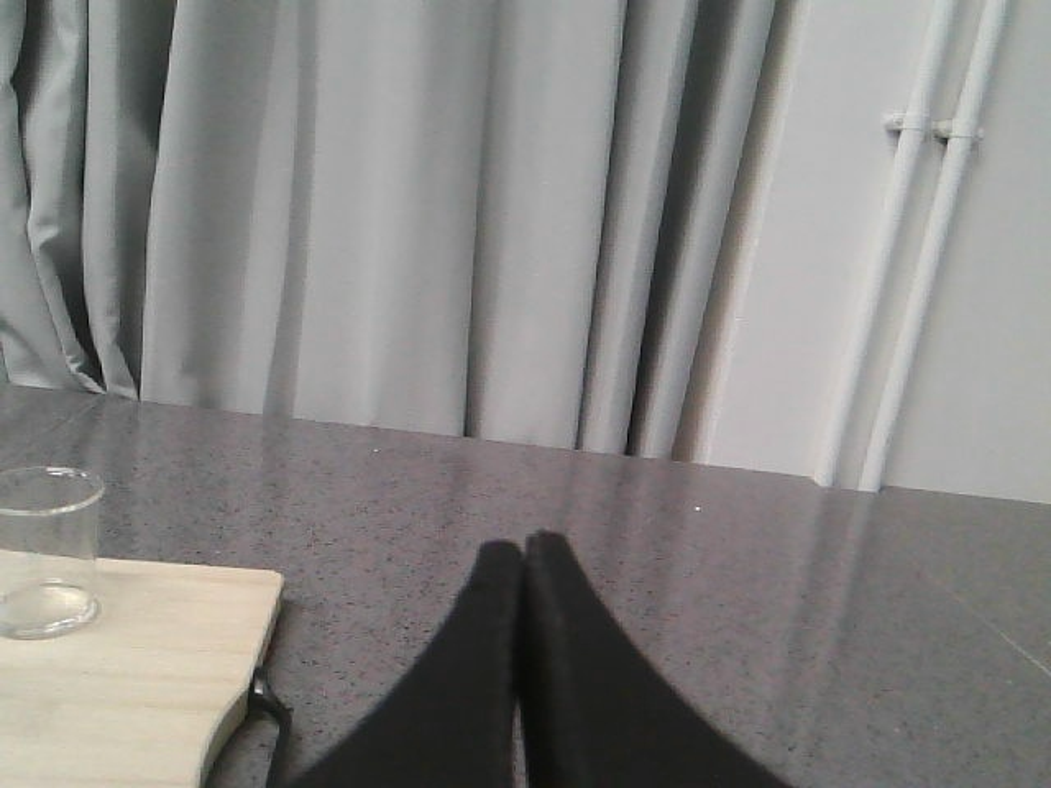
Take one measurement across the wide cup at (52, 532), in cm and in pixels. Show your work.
True size ≈ 7.6 cm
Opposite edges: (52, 467), (52, 636)
Size in pixels = 636 - 467 = 169 px
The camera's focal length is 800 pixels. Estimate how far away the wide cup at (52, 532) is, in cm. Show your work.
Distance from the camera = focal length * true size / size in pixels = 800 * 7.6 / 169 = 36.0 cm
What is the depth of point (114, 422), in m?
0.67
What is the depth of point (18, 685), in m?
0.32
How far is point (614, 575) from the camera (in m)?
0.54
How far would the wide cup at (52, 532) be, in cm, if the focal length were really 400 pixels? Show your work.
Distance from the camera = focal length * true size / size in pixels = 400 * 7.6 / 169 = 18.0 cm
